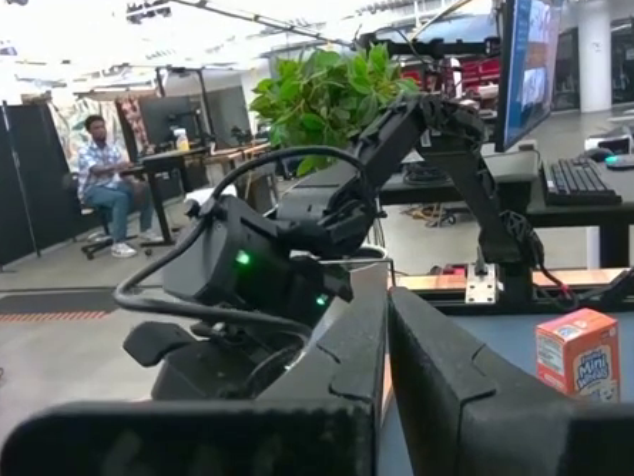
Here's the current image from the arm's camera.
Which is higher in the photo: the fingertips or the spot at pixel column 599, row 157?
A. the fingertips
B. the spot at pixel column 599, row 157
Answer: B. the spot at pixel column 599, row 157
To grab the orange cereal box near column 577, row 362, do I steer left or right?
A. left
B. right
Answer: B. right
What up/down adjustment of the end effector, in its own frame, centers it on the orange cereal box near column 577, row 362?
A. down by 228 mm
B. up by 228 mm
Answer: A. down by 228 mm
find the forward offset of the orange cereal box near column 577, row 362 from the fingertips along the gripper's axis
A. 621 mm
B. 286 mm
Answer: B. 286 mm
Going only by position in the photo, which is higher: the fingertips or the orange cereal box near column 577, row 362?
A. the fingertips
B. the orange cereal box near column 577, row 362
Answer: A. the fingertips
